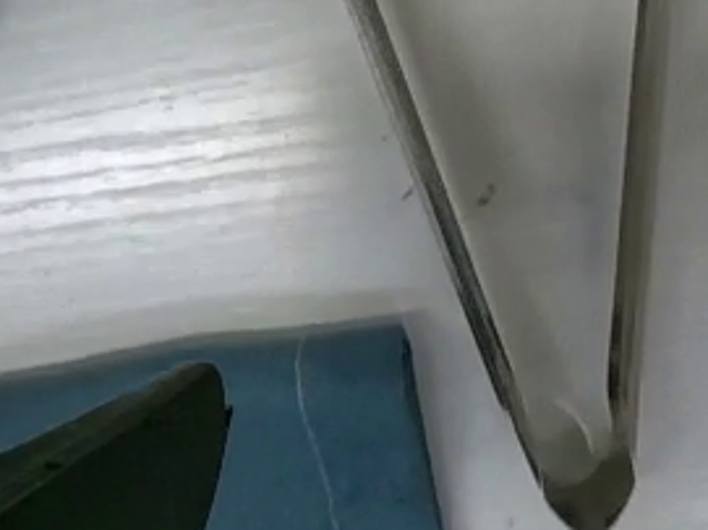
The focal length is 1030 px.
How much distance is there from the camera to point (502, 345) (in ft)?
0.732

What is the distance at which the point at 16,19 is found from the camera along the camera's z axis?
0.224 meters

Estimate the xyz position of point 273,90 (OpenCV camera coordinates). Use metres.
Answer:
(-0.016, -0.036, 0.219)

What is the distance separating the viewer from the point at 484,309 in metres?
0.222

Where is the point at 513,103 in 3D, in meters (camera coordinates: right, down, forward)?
(0.033, -0.034, 0.212)

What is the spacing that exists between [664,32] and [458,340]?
0.259 feet

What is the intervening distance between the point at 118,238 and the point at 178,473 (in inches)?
3.94

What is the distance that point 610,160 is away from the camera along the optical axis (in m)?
0.212

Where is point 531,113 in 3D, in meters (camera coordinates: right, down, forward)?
(0.037, -0.032, 0.212)

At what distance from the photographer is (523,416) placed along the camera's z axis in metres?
0.226

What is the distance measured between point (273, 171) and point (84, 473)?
11.7 centimetres

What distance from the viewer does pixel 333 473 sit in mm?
222

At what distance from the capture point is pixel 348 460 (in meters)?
0.221

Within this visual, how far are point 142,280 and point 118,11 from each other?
0.056 m

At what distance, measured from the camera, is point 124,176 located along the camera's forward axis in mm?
227

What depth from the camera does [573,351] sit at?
221mm

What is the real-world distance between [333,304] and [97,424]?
0.104 metres

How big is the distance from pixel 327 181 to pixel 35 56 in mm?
64
